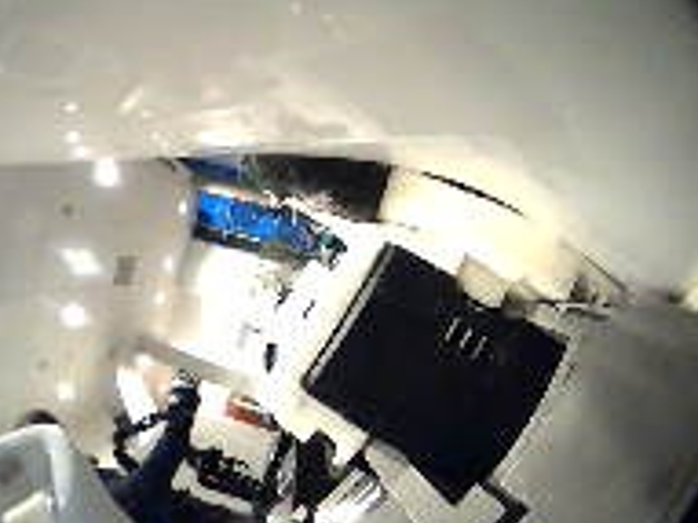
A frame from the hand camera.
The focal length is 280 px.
What's the range from the camera to the point at 34,173? Give it in metres. Digits only.
Answer: 1.71
What's the range from the camera to the point at 151,224? Give it in metres. Digits only.
Answer: 4.32
What's the range from the camera to the point at 133,345? Give it in metres. Digits only.
Answer: 4.15
What's the range from the camera to the point at 202,221? Give it in metres. Digits only.
Answer: 6.08
What's the range from the camera to the point at 115,192? Give it in metres. Digits only.
Answer: 3.21
What's the range from the camera to the point at 199,272? Give it in metres. Digits only.
Answer: 5.76
